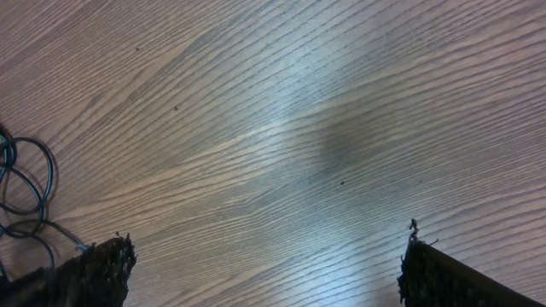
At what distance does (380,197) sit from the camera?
0.307m

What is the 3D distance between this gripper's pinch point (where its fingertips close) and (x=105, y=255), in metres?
0.050

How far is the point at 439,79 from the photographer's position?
10.76 inches

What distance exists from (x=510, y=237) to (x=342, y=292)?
191 millimetres

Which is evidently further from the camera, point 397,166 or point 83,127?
point 83,127

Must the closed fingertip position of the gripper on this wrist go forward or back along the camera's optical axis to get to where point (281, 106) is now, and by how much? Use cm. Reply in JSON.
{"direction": "forward", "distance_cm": 21.2}

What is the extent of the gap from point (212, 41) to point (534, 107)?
0.330m

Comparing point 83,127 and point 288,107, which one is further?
point 83,127

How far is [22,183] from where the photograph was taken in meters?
0.396

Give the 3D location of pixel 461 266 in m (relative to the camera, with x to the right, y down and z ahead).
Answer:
(0.051, 0.030, 0.073)

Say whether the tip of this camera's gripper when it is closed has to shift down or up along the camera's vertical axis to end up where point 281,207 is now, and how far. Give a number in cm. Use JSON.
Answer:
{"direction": "down", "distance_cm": 3.1}

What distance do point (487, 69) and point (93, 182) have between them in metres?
0.479

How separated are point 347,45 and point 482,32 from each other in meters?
0.124

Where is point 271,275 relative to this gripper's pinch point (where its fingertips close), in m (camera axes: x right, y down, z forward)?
(0.002, 0.122, 0.258)

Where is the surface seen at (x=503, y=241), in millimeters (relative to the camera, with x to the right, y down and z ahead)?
(249, 96, 293)

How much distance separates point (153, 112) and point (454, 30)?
1.094 ft

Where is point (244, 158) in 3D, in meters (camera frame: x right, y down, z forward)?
(-0.031, 0.007, 0.327)

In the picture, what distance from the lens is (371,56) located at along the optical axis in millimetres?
280

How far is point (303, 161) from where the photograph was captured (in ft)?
1.034

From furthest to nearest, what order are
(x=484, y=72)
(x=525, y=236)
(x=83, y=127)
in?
(x=83, y=127) > (x=525, y=236) > (x=484, y=72)

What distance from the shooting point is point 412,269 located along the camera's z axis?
0.090m

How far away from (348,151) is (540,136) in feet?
0.596

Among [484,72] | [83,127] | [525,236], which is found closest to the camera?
[484,72]

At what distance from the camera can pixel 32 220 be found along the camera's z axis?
0.406m

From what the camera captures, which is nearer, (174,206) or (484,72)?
(484,72)

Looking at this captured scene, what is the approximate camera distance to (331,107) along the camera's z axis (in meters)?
0.298

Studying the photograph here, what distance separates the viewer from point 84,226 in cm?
39.1
